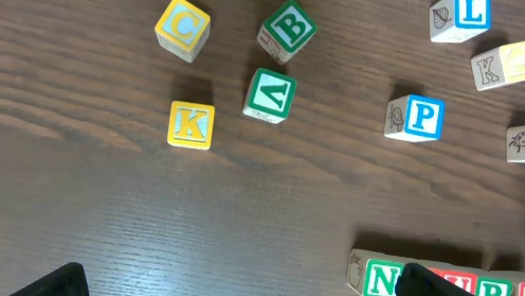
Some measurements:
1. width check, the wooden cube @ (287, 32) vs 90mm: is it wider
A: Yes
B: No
B
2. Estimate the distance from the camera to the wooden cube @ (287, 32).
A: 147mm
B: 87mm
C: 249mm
C
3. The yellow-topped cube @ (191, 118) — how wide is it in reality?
29mm
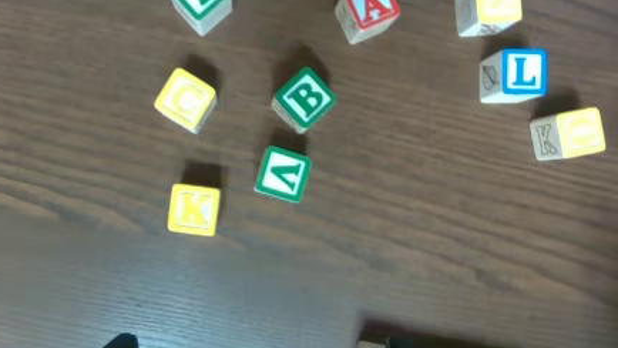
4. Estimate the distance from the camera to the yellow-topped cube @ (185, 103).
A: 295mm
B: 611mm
A
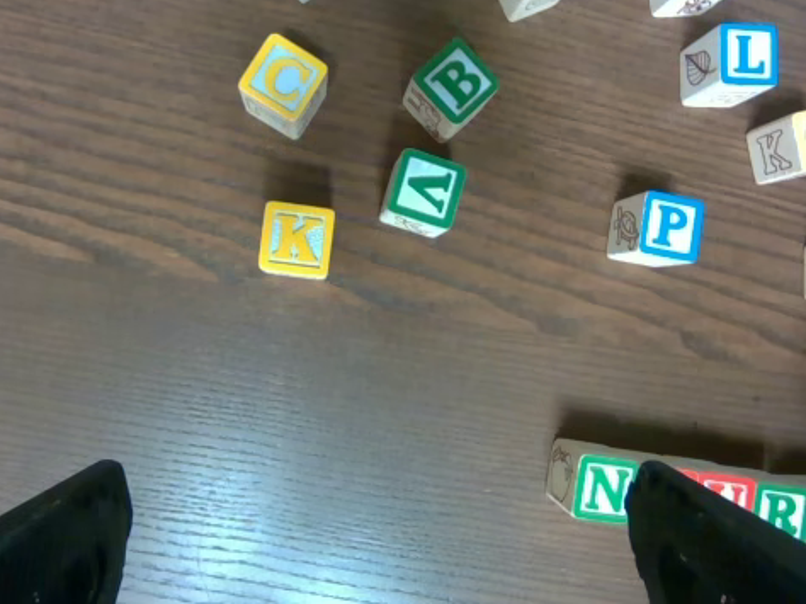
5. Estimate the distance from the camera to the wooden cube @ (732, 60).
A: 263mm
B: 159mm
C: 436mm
A
